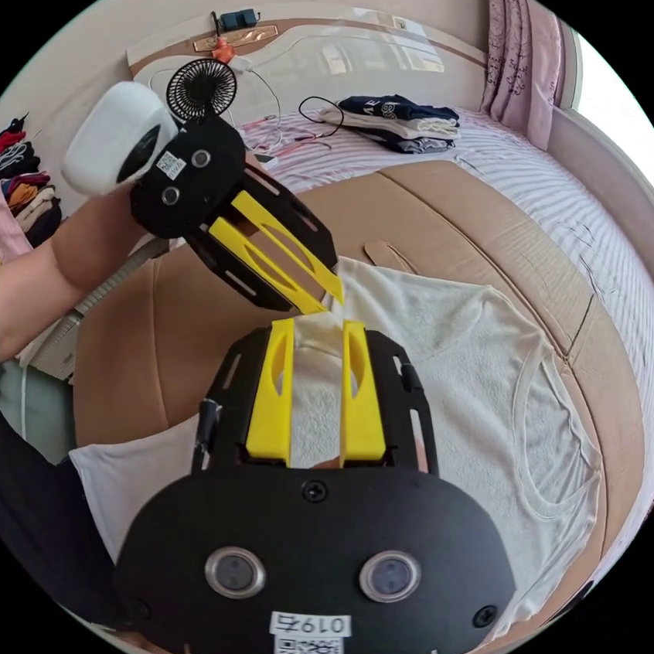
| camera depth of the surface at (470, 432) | 18.1 cm |
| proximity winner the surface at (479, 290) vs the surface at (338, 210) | The surface at (479, 290) |
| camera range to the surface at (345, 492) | 4.5 cm |
